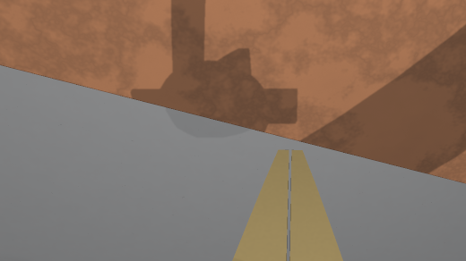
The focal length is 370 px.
- Would a move to the left bring the gripper in line with the surface at (60,0)? Answer yes or no.
= Yes
- Are the gripper fingertips closer than 27 cm to the surface at (127,53)? Answer yes or no.
= Yes
- How far are the tips of the gripper jaws from the surface at (225,99), in centimeters? Just the number.
= 20.2
